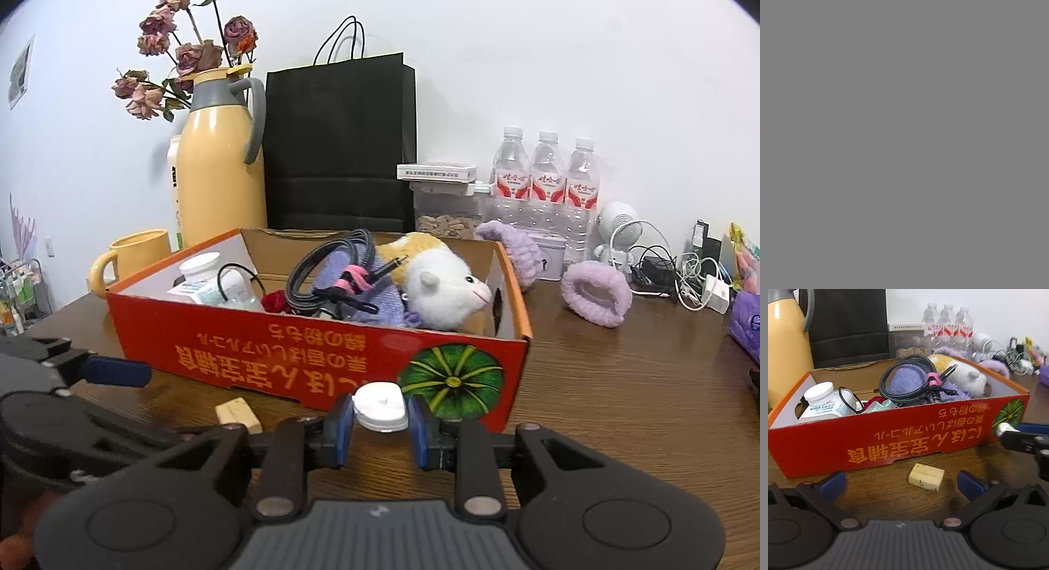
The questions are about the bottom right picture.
Not the length, the width: how wide is the small tan block @ 926,477?
A. 1.7cm B. 3.1cm C. 1.0cm
Answer:
B. 3.1cm
Depth to the small tan block @ 926,477, please.
A. 34.3cm B. 23.3cm C. 50.5cm D. 15.9cm
Answer:
D. 15.9cm
From where the camera stands, is the red cardboard box @ 893,445 or the white pill bottle @ 825,403 closer?
A. the white pill bottle B. the red cardboard box
Answer:
B. the red cardboard box
